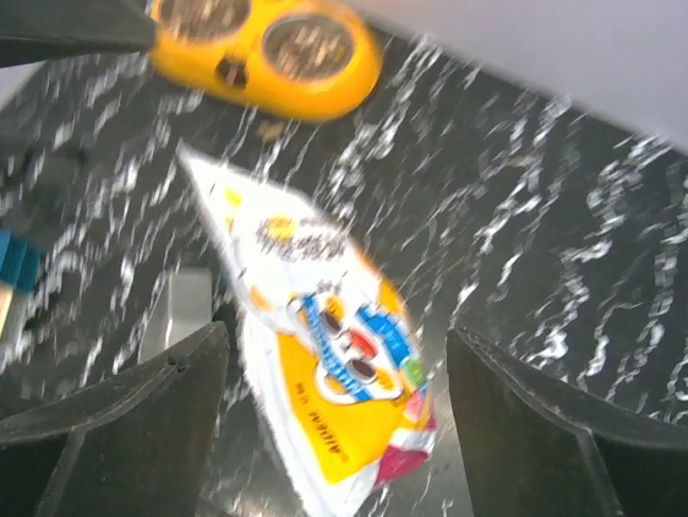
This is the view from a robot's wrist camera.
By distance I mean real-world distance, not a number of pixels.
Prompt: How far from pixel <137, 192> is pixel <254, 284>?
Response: 40.4 cm

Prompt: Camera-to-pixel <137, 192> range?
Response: 66.0 cm

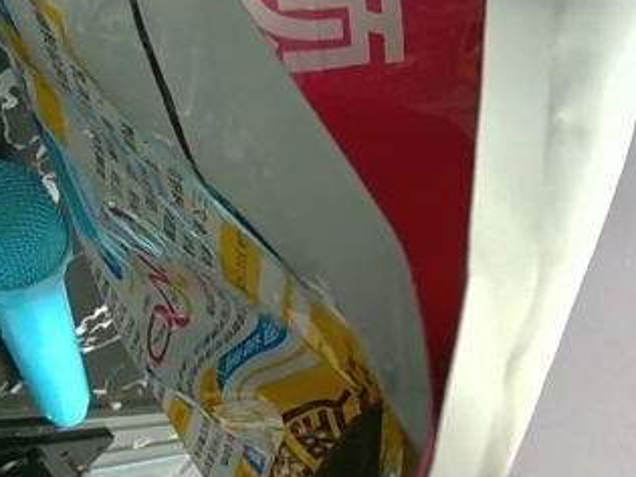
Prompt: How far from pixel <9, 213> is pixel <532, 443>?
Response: 50.7 cm

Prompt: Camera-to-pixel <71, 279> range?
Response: 43.4 cm

